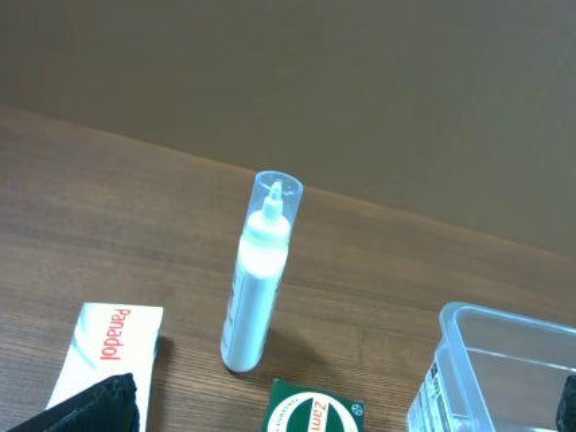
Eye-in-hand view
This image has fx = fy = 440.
For this image, determine the depth of the green Zam-Buk box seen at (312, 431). (in cm) About 25.4 centimeters.
For this image, determine the depth of the bottle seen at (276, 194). (in cm) About 25.6 centimeters.
how far sideways is the green Zam-Buk box from the tool tip
(in cm) Left 2.2 centimeters.
In the eye-in-hand camera, how far vertically is the green Zam-Buk box from the gripper's approach line? (in cm) Down 13.8 centimeters.
